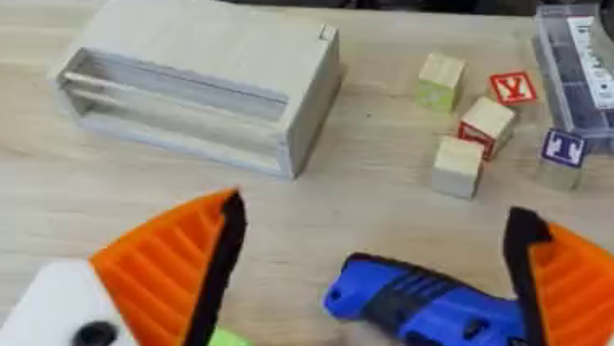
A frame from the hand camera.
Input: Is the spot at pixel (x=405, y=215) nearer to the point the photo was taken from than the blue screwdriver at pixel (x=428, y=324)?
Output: Nope.
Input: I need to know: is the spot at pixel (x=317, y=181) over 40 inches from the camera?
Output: Nope.
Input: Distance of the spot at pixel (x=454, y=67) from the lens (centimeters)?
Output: 45.0 centimeters.
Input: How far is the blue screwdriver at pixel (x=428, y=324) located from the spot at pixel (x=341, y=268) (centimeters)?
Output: 8.0 centimeters.
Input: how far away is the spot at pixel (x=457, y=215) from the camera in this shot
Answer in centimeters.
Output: 41.2 centimeters.
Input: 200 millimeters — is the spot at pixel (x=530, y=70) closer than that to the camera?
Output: Nope.
